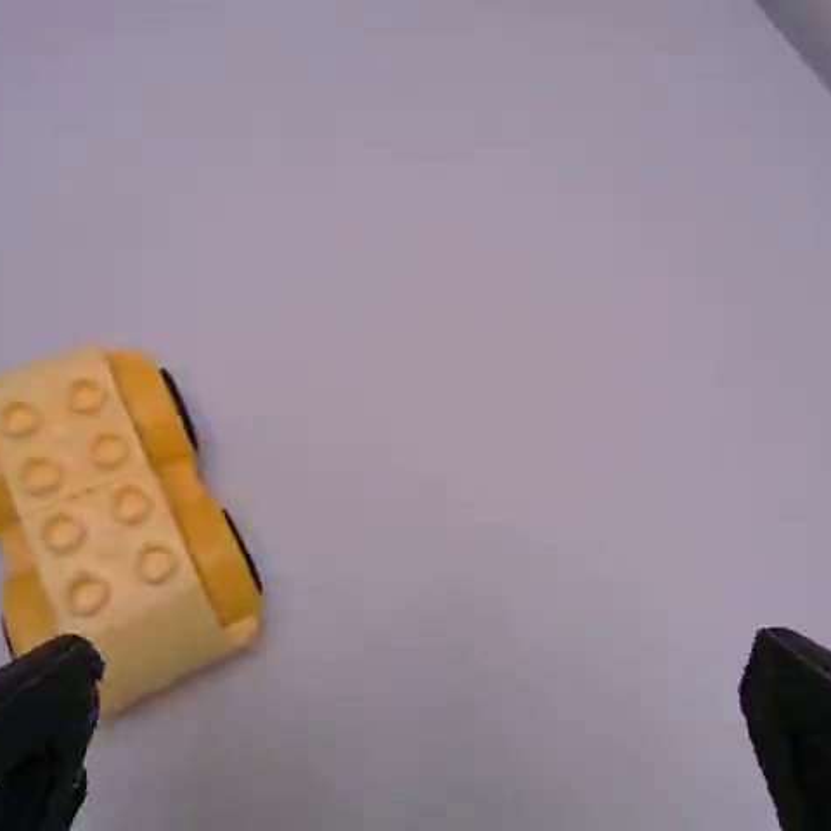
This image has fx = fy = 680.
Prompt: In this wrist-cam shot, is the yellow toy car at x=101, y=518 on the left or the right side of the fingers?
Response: Left.

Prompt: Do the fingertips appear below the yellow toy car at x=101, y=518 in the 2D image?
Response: Yes.

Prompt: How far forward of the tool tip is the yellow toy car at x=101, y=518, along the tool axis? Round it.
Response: Approx. 3 inches.

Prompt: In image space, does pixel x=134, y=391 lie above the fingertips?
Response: Yes.

